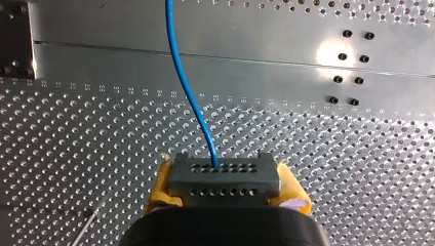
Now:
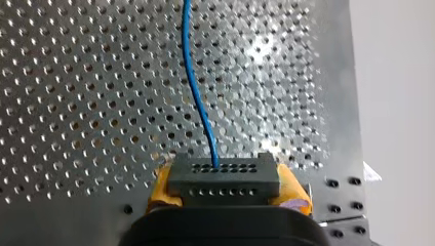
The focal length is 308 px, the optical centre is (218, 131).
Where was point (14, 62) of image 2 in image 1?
out of view
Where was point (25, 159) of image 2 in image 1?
out of view
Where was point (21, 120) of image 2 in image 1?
out of view
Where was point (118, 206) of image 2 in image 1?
[339, 31]
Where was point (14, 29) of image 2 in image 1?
out of view
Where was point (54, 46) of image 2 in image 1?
out of view
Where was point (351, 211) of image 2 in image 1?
out of view
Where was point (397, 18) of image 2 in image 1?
out of view
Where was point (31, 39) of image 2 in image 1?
out of view
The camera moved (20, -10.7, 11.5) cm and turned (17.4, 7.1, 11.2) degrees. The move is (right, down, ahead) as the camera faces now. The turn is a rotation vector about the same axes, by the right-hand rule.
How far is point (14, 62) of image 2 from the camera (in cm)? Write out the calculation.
Same point in image 1: out of view, so can't triangulate
Estimated depth ~ 32.2 cm
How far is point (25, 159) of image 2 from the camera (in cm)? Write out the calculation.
Same point in image 1: out of view, so can't triangulate
Estimated depth ~ 32.5 cm
